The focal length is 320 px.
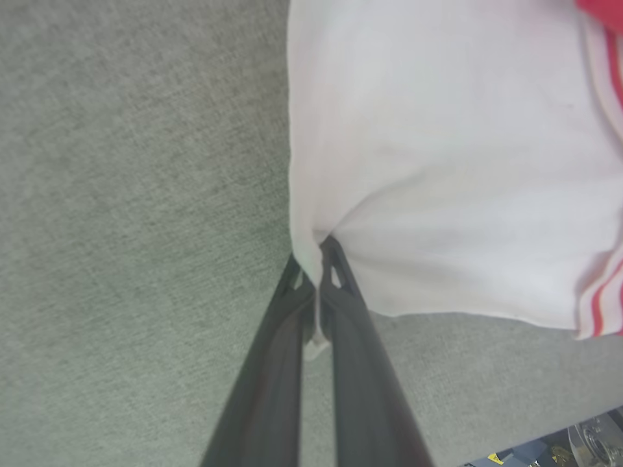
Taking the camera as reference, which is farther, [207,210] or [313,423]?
[313,423]

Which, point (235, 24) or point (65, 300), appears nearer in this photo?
point (235, 24)

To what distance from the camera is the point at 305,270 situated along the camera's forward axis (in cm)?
9.3

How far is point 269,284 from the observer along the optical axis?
108 mm

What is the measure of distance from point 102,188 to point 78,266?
0.03m

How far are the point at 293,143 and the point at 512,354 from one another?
0.392 feet

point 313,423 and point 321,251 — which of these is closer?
point 321,251

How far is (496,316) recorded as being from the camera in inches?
4.56

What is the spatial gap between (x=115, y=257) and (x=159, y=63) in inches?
2.43

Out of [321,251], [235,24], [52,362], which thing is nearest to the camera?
[235,24]

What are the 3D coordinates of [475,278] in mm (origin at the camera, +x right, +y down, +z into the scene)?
(58, 16, 110)

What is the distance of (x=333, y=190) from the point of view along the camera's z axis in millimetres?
97

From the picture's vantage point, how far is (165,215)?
0.10 m

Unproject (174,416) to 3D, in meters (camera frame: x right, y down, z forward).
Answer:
(-0.057, 0.076, 0.134)

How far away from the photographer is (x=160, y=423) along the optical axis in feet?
0.45

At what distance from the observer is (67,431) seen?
139 millimetres

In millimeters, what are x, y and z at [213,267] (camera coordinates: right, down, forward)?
(-32, 11, 106)

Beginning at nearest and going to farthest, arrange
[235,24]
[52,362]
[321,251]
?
[235,24]
[321,251]
[52,362]

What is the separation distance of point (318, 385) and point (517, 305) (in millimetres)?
82

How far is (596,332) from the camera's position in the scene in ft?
0.38

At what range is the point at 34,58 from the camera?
8.4cm

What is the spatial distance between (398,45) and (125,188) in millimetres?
88

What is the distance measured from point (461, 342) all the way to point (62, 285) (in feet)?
0.48
